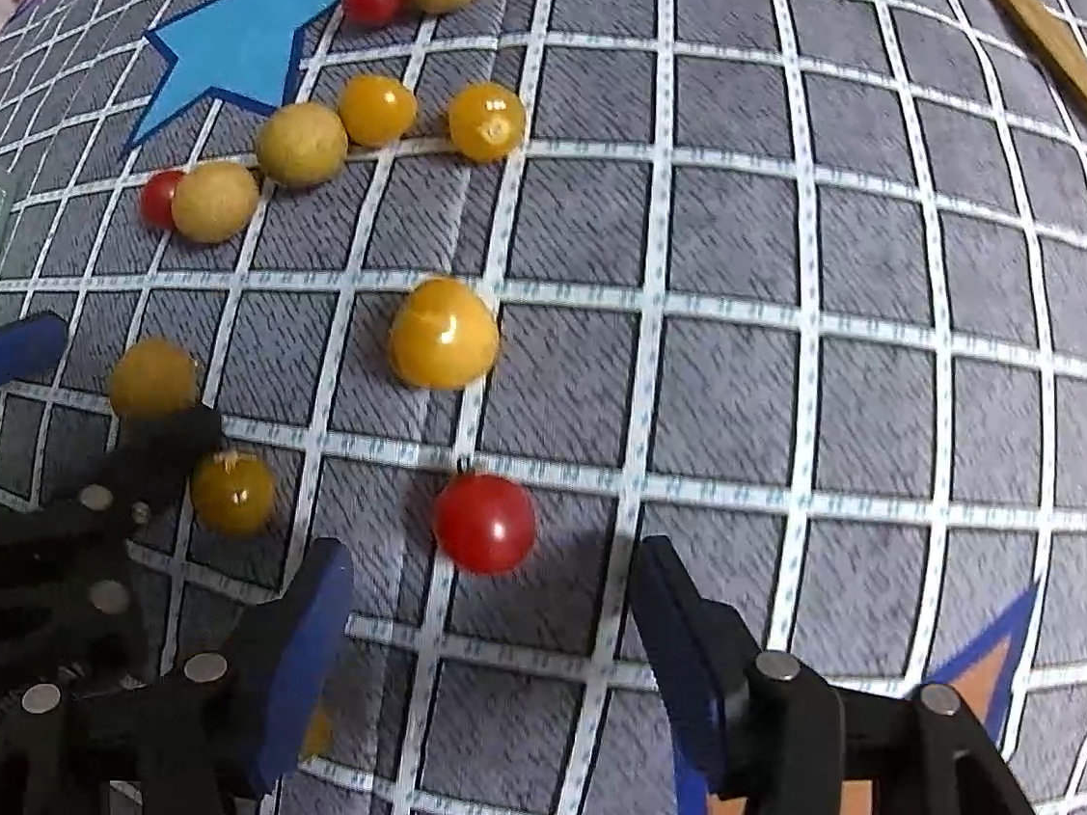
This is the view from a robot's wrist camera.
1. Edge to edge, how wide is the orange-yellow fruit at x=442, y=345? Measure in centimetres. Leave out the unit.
2.3
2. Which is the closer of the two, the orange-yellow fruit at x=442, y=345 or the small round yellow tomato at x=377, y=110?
orange-yellow fruit
